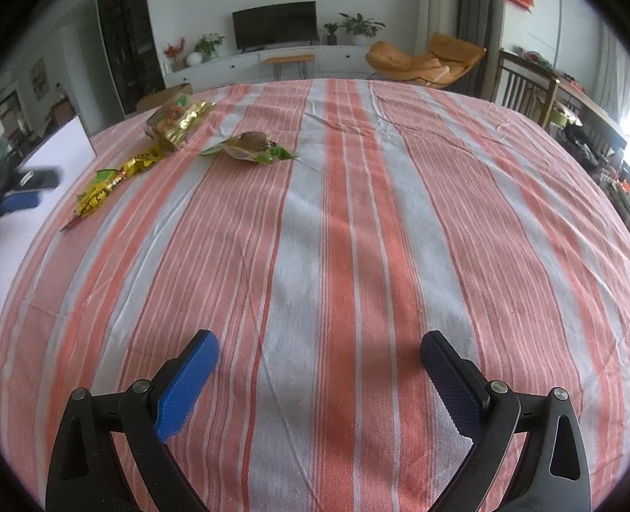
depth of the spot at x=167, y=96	75.5 in
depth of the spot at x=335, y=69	80.6 in
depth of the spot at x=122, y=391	3.8 in
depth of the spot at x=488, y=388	2.4 in
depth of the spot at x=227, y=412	3.8 in
